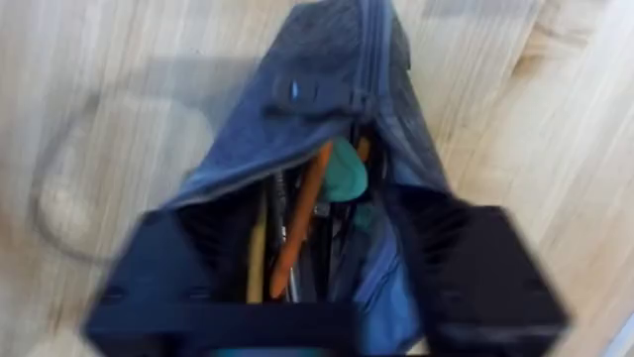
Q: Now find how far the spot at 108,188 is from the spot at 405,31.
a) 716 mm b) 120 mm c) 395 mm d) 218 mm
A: d) 218 mm
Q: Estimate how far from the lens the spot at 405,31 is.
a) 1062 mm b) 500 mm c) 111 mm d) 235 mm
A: d) 235 mm
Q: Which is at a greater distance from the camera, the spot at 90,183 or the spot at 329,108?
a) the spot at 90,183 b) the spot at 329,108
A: a) the spot at 90,183
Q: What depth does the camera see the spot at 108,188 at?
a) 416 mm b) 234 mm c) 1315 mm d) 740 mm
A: b) 234 mm
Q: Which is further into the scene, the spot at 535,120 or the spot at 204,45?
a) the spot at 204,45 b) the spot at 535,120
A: b) the spot at 535,120
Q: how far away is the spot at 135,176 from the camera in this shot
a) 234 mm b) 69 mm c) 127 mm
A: a) 234 mm
